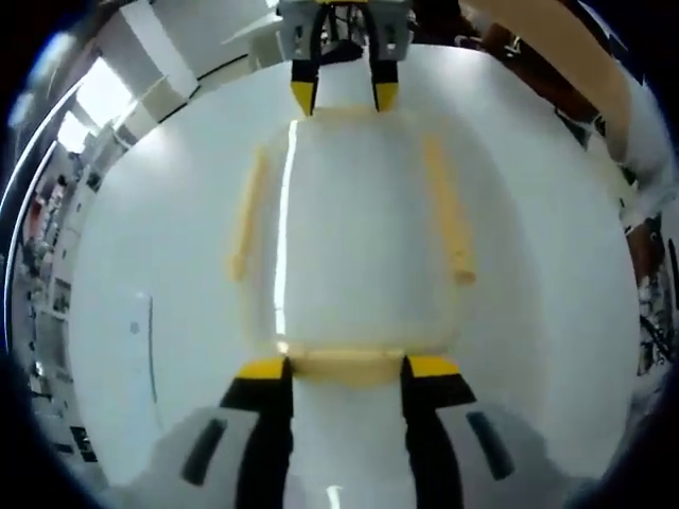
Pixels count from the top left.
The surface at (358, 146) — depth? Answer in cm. 18.7
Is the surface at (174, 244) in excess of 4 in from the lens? yes
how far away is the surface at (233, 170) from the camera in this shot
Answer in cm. 20.7
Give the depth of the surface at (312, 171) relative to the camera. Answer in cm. 18.5
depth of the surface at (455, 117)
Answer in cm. 18.6
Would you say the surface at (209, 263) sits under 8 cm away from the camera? no
